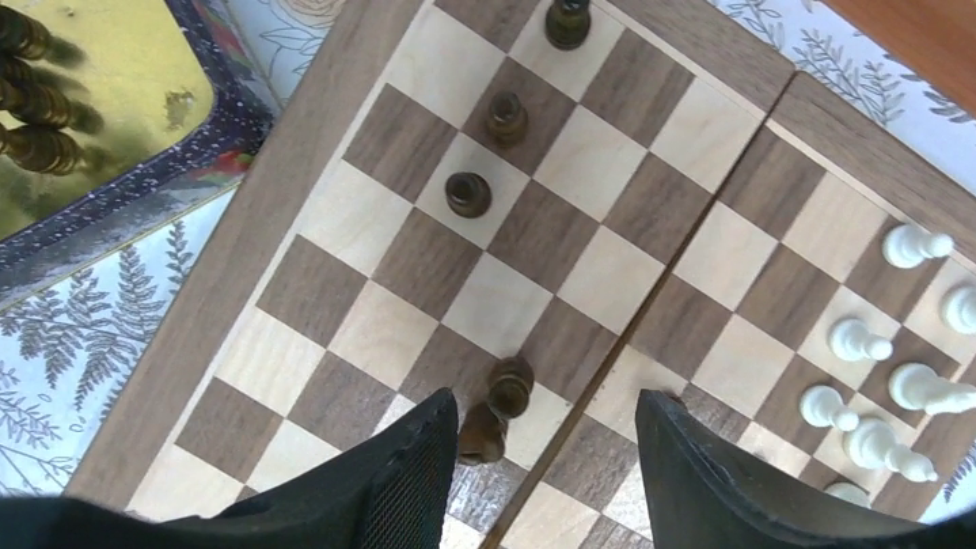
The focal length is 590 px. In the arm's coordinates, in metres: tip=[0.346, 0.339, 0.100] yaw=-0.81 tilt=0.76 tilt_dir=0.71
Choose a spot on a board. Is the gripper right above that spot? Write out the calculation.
Board: at (644, 257)
Going straight down, the gripper lands at: (541, 361)
Offset right in the image ≈ 0.038 m
Offset up in the image ≈ 0.037 m
Image right, in the arm's axes = (cos(yaw), sin(yaw)) = (cos(-0.81), sin(-0.81)) = (0.689, -0.724)
Image up, in the arm's axes = (-sin(yaw), cos(yaw)) = (0.724, 0.689)
Move = offset right × image right + offset up × image up = 0.038 × (0.689, -0.724) + 0.037 × (0.724, 0.689) = (0.053, -0.002) m
Goal = tip + move = (0.346, 0.339) + (0.053, -0.002) = (0.399, 0.337) m
Length of the move = √(0.053² + (-0.002)²) = 0.053 m
Lined up (within 0.02 m)? 0.053 ≥ 0.02, so no
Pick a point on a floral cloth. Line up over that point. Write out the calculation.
Floral cloth: at (56, 352)
Going straight down, the gripper lands at: (541, 361)
Offset right in the image ≈ -0.194 m
Offset up in the image ≈ 0.002 m
Image right, in the arm's axes = (cos(yaw), sin(yaw)) = (cos(-0.81), sin(-0.81)) = (0.689, -0.724)
Image up, in the arm's axes = (-sin(yaw), cos(yaw)) = (0.724, 0.689)
Move = offset right × image right + offset up × image up = -0.194 × (0.689, -0.724) + 0.002 × (0.724, 0.689) = (-0.132, 0.142) m
Goal = tip + move = (0.346, 0.339) + (-0.132, 0.142) = (0.214, 0.481) m
Length of the move = √((-0.132)² + 0.142²) = 0.194 m
Lined up before moving (within 0.02 m)? 0.194 ≥ 0.02, so no
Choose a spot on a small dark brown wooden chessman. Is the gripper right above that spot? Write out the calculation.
Small dark brown wooden chessman: at (572, 26)
Going straight down, the gripper lands at: (541, 361)
Offset right in the image ≈ 0.011 m
Offset up in the image ≈ 0.111 m
Image right, in the arm's axes = (cos(yaw), sin(yaw)) = (cos(-0.81), sin(-0.81)) = (0.689, -0.724)
Image up, in the arm's axes = (-sin(yaw), cos(yaw)) = (0.724, 0.689)
Move = offset right × image right + offset up × image up = 0.011 × (0.689, -0.724) + 0.111 × (0.724, 0.689) = (0.088, 0.069) m
Goal = tip + move = (0.346, 0.339) + (0.088, 0.069) = (0.434, 0.408) m
Length of the move = √(0.088² + 0.069²) = 0.112 m
Lined up (within 0.02 m)? 0.112 ≥ 0.02, so no
